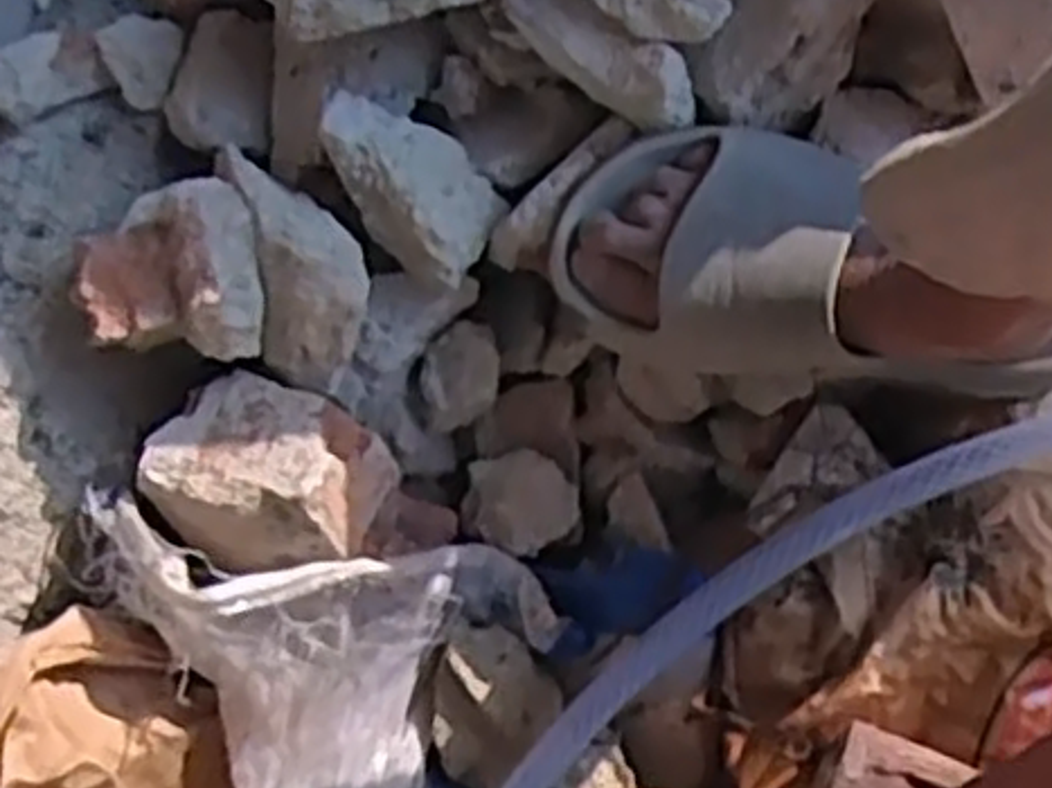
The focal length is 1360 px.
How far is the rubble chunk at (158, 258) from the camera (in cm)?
63.5
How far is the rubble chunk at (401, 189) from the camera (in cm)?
67.3
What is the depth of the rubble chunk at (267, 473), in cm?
64.4
